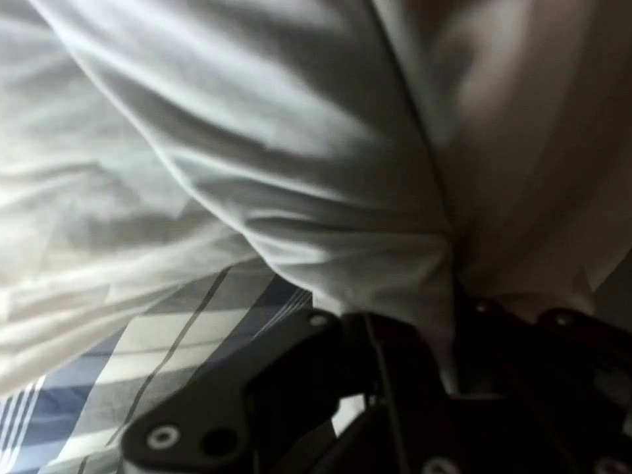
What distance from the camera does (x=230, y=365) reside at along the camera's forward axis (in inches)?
4.05

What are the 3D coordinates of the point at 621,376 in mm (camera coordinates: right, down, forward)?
(66, 30, 105)

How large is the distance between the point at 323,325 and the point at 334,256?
0.064ft

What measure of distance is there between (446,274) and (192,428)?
0.076 m

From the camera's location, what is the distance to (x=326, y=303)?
128 mm

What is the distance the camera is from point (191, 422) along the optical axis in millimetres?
87

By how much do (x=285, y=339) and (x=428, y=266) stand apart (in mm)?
43

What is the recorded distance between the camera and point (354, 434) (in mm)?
87

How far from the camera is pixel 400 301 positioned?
124 mm

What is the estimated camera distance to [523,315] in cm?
13.5

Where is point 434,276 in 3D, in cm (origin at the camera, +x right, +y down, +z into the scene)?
(3.1, 1.0, 12.7)

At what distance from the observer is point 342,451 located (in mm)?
84

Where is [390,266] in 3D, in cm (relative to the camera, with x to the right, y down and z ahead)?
(1.9, 0.8, 12.7)

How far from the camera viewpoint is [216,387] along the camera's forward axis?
0.096 meters

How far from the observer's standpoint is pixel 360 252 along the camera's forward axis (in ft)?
0.418
